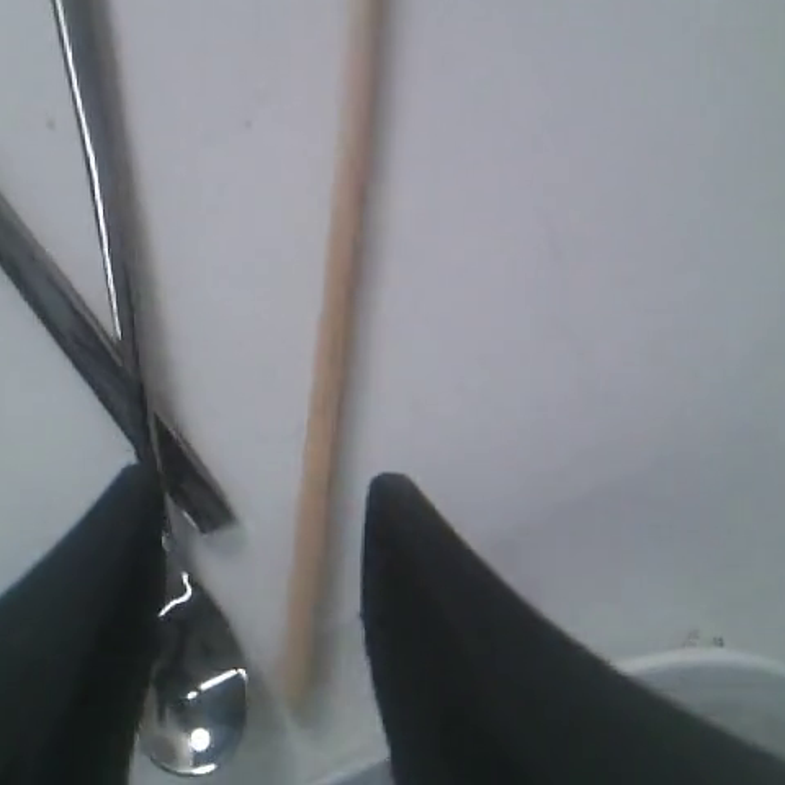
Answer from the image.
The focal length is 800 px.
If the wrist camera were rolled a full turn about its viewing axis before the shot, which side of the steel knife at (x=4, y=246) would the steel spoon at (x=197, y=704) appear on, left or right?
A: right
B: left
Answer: A
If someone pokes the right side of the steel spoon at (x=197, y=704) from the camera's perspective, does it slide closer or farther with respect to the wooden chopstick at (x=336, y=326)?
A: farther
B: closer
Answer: A
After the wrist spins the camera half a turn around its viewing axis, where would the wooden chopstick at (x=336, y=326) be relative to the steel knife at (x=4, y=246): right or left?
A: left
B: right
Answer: A
